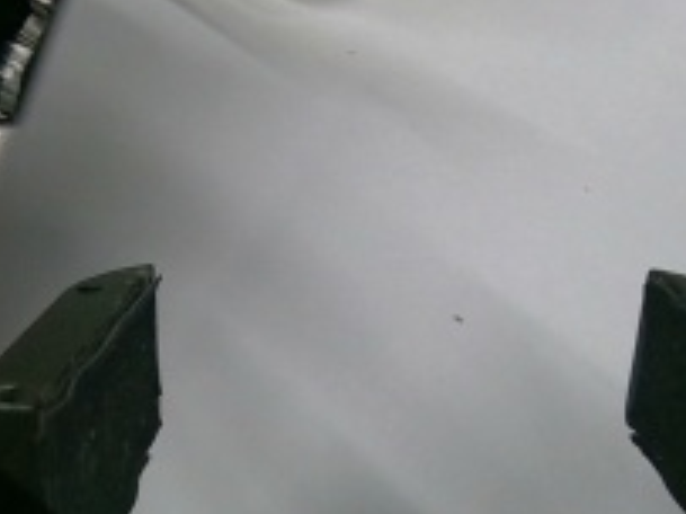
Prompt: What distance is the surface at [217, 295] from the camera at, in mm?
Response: 166 millimeters

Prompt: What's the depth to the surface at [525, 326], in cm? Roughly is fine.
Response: 17 centimeters

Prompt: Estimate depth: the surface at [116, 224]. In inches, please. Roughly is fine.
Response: 7 inches

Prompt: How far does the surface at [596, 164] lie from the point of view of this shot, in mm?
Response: 201 millimeters

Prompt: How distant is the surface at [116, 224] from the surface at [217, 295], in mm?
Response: 34 millimeters

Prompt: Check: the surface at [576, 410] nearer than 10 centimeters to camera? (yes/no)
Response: no

